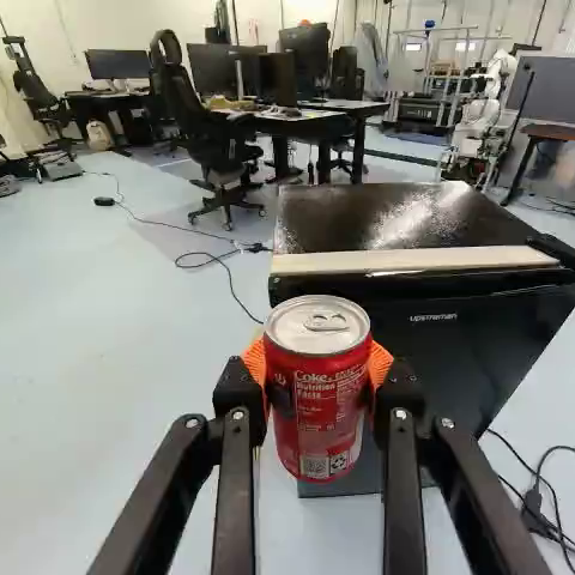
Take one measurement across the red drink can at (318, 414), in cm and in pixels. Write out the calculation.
True size ≈ 11.2 cm
Edge pixels: (318, 296), (318, 482)
Size in the image = 482 - 296 = 186 px
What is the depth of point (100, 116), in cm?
446.7
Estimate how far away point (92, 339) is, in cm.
138.1
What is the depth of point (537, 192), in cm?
295.1
